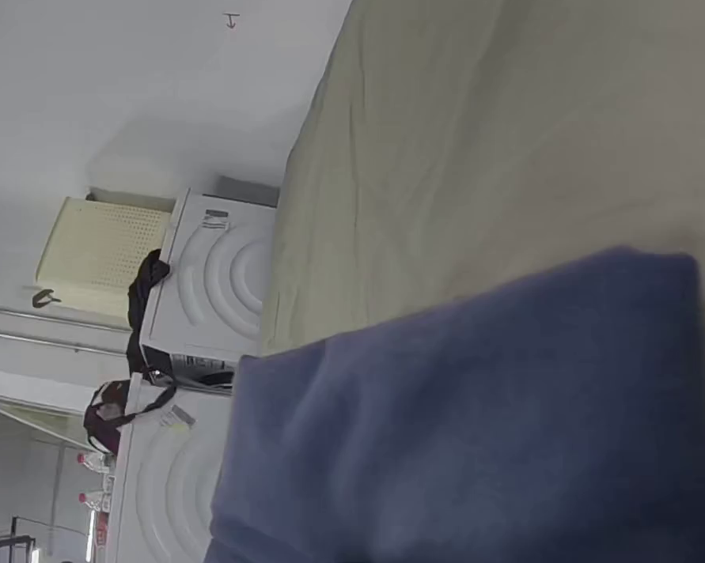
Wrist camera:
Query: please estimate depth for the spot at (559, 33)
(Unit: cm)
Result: 10.7 centimetres
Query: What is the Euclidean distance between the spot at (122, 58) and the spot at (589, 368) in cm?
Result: 138.4 centimetres
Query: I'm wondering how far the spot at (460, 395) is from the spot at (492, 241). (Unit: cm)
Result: 5.1 centimetres
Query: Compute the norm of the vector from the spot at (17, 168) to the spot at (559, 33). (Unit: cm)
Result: 194.6 centimetres
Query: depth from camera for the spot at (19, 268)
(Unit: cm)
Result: 195.0 centimetres
